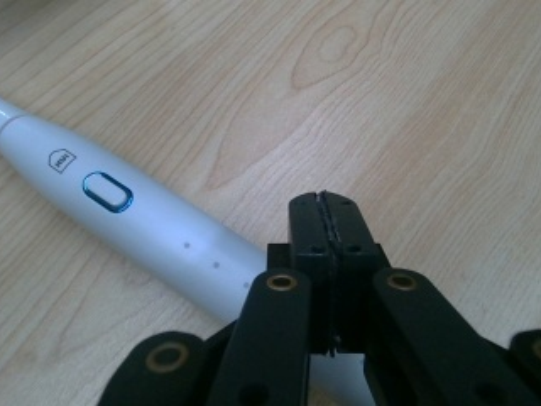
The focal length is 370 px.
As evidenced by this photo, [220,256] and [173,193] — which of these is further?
[173,193]

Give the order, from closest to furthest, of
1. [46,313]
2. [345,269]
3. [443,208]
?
[345,269] → [46,313] → [443,208]

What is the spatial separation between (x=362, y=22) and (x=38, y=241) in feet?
0.52

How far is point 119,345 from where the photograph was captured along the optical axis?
113 millimetres

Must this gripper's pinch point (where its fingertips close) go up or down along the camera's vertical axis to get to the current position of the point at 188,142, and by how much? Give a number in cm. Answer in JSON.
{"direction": "up", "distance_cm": 2.9}

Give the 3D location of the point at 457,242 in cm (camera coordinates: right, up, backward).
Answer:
(6.9, -1.5, -13.2)

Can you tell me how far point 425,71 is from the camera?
15.9 cm

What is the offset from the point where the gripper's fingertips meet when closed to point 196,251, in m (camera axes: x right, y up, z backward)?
(-0.033, -0.007, 0.012)

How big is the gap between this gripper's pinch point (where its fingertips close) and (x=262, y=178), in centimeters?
3.2

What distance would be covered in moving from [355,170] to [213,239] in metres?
0.07

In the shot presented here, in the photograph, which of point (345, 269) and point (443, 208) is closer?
point (345, 269)

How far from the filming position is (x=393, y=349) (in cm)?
6.3

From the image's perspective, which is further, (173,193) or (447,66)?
(447,66)

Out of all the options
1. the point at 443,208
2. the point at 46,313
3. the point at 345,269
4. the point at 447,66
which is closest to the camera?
the point at 345,269

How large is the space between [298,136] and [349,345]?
86mm

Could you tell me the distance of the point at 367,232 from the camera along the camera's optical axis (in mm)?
83

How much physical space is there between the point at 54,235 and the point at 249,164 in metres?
0.07

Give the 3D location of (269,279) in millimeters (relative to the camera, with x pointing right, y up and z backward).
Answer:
(0, -15, -74)

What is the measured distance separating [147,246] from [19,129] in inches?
2.38

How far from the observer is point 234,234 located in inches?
3.89

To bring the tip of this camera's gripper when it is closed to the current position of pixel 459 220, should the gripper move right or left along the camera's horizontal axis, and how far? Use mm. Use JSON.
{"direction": "right", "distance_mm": 58}

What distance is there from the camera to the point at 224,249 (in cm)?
9.3

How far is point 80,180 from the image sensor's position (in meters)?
0.12

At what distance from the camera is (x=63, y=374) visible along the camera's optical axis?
0.11 meters

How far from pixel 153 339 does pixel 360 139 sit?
0.364 feet

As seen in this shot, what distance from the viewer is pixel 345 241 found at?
0.08 metres

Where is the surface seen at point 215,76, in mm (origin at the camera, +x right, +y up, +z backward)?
(-22, 52, -150)
